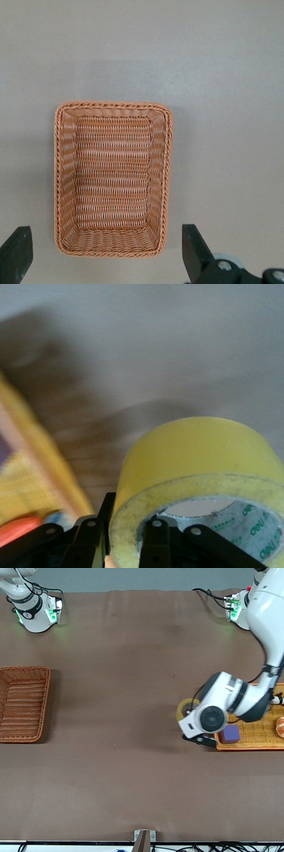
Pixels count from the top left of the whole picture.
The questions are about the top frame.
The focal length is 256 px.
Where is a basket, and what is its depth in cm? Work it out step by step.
Location: (112, 178)
Endpoints: (110, 256), (114, 103)
Span in the image = √((114 - 110)² + (256 - 103)²) = 153 px
Actual span ≈ 33.6 cm
Distance from the camera = focal length × actual span / span in the image = 256 × 33.6 / 153 = 56.2 cm
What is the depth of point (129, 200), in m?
0.603
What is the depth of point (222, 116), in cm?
57.9
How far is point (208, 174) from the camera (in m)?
0.596
